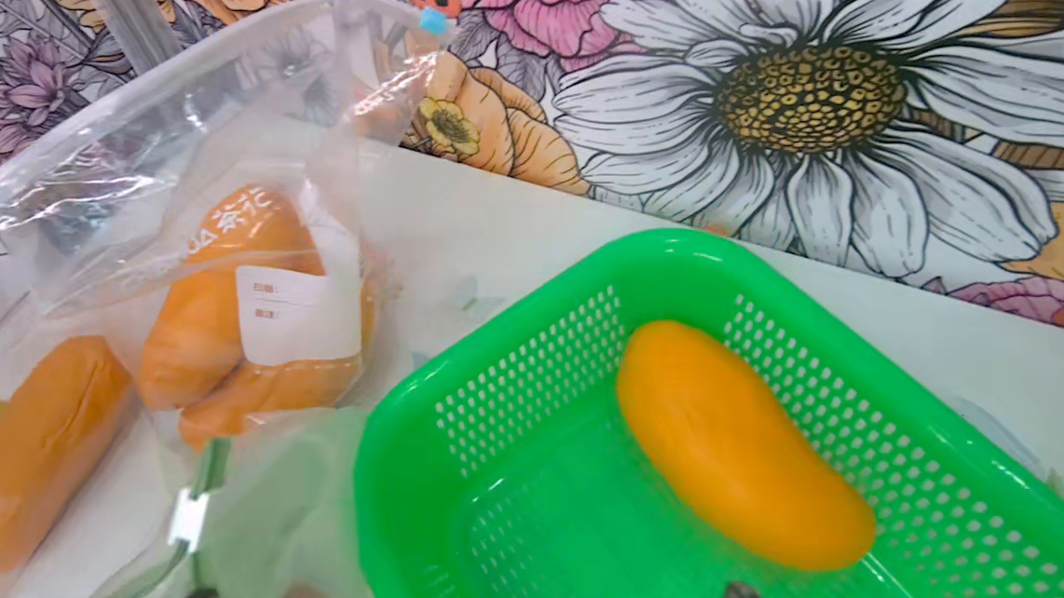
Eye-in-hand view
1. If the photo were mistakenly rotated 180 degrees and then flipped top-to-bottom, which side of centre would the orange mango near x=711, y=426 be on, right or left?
Left.
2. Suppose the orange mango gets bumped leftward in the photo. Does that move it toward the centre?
Yes.
